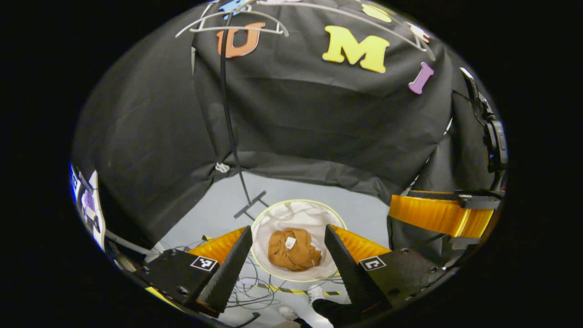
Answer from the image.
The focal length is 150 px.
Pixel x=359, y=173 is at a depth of 104.0 cm.
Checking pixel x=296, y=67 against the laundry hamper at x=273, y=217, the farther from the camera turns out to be pixel x=296, y=67.
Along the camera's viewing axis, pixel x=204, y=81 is 60.9 cm out.
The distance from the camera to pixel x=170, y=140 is 63.6 cm.
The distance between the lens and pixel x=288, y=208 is 46.7 cm.
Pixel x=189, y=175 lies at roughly 81.3 cm from the camera.
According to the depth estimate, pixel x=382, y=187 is 102.9 cm from the camera.
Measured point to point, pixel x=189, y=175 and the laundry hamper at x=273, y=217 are 72.8 cm apart.
